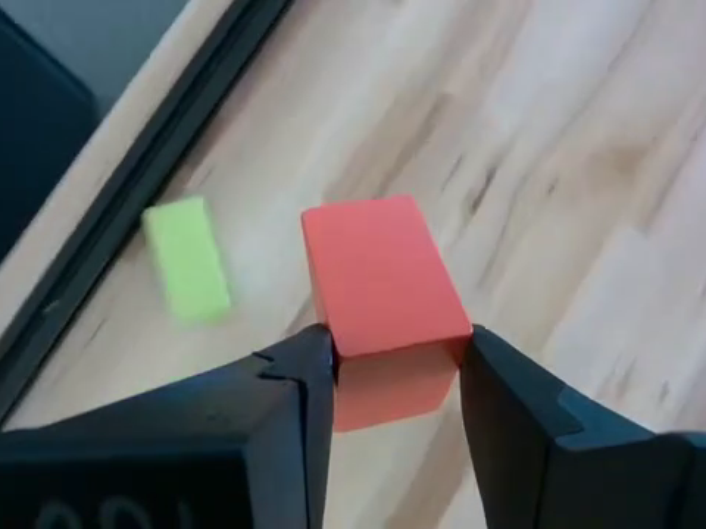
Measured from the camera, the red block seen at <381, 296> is 0.107 meters away.
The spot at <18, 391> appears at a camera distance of 0.230 meters.
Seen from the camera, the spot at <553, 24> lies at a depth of 0.276 meters.
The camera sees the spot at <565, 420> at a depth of 0.065 meters.
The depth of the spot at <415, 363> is 0.103 meters.
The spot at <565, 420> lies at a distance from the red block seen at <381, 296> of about 0.050 meters.
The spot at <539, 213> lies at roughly 0.273 meters from the camera.
